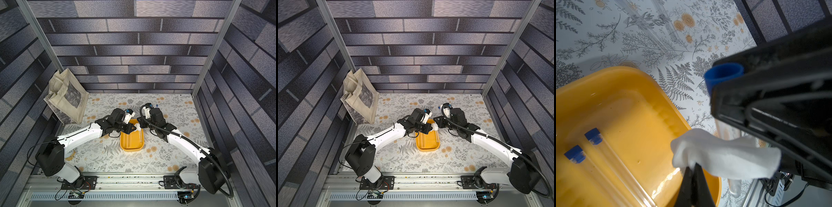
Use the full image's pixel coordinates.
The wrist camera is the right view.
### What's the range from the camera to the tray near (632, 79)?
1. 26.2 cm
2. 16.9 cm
2.

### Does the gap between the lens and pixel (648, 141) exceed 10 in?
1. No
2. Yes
1.

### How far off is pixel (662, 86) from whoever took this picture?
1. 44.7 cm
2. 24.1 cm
2.

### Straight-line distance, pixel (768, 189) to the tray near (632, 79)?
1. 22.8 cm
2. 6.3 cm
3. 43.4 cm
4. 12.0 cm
3.

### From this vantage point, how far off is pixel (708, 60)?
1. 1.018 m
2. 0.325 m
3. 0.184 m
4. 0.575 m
2.

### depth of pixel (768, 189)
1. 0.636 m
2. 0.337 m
2.

